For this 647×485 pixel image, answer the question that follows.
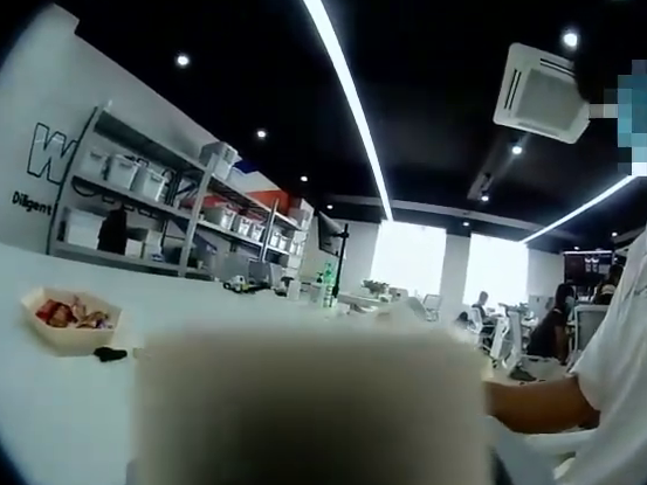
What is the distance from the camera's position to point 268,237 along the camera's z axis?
371.6 centimetres

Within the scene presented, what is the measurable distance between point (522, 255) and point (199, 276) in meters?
6.61

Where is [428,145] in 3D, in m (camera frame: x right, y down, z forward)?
(1.446, -1.381, 3.040)

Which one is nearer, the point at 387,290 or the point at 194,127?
the point at 194,127

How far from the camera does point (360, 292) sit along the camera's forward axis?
3830 mm

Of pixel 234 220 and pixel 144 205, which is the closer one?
pixel 144 205

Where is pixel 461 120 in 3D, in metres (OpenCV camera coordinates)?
(1.587, -1.464, 2.314)

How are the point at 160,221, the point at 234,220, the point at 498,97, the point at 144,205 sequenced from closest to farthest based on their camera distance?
the point at 498,97, the point at 144,205, the point at 160,221, the point at 234,220

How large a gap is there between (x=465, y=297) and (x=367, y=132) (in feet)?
14.29

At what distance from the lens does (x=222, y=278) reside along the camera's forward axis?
2.76m

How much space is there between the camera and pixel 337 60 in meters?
1.54

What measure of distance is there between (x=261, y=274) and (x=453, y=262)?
4.29m

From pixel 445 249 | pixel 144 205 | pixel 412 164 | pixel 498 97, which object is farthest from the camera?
pixel 445 249

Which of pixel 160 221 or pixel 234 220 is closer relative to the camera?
pixel 160 221

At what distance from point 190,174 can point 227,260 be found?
117.0cm

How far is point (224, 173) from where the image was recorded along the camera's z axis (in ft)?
8.99

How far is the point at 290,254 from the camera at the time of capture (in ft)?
15.06

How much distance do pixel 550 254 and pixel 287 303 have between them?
6.67m

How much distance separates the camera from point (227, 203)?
11.706 feet

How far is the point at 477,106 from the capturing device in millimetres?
1975

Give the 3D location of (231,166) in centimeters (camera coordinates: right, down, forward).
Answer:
(-116.7, -96.2, 285.5)

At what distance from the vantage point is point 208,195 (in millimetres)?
3256

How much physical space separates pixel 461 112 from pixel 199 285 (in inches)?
115.59
